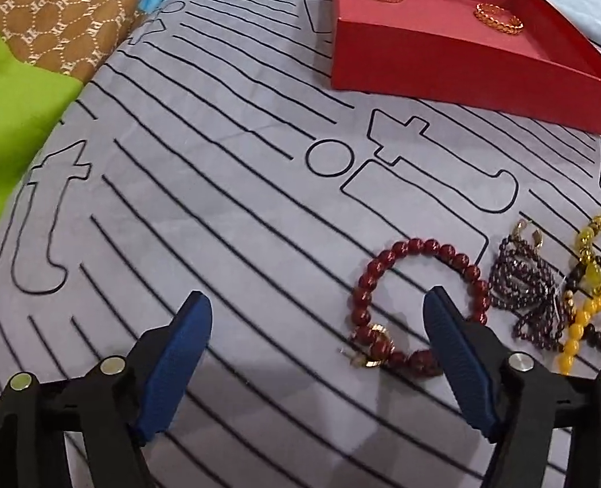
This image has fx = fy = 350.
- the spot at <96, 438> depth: 2.1 in
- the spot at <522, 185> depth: 6.9 in
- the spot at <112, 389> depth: 2.6 in
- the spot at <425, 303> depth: 4.6 in
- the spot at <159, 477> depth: 4.1 in
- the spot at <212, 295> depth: 5.5 in
